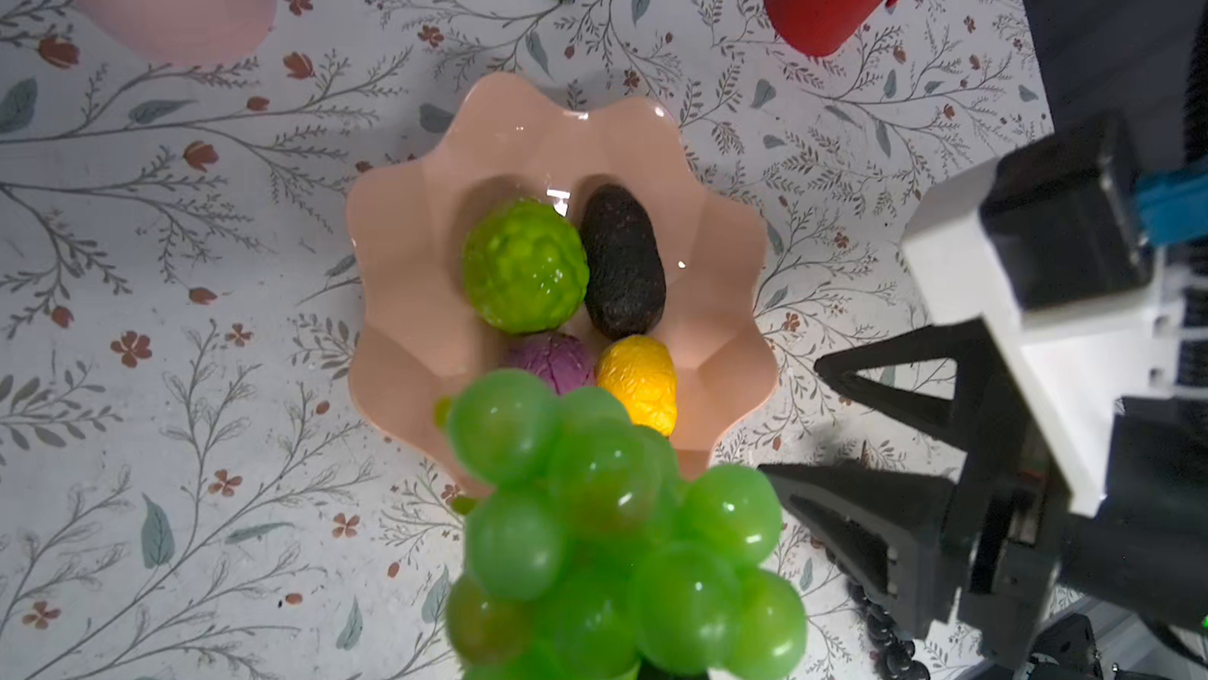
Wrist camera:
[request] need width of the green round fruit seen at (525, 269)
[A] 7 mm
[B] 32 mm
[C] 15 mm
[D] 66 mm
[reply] D
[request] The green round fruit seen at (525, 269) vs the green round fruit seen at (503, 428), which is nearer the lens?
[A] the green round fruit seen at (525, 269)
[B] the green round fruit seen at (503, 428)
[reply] B
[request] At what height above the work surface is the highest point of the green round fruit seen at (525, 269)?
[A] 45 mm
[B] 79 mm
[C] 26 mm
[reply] B
